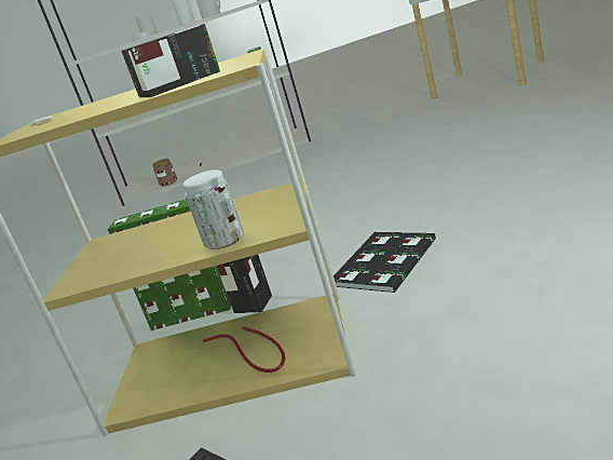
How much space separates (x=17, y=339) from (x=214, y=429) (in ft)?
2.690

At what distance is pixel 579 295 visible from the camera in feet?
3.458

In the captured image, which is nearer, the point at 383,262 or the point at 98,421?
the point at 98,421

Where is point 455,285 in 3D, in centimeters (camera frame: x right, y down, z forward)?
(30.3, 11.2, 118.4)

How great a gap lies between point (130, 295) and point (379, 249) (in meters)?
0.710

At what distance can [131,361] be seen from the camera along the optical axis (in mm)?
1216

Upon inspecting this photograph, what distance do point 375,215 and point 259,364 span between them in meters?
0.665

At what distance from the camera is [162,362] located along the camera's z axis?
1180 mm

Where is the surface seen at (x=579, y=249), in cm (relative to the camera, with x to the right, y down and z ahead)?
(54.6, 3.9, 118.4)

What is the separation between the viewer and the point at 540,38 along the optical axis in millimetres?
2625

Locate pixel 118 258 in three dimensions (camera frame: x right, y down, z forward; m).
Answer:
(-0.349, 0.054, 1.023)

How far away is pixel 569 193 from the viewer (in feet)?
4.638

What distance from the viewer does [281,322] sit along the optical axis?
1.199 meters

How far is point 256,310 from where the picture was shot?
1.294 m

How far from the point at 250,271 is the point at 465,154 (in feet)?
3.035

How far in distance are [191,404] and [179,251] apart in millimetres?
285

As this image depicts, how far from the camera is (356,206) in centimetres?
170.2

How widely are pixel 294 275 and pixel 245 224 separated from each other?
430mm

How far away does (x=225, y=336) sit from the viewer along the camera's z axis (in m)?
1.199
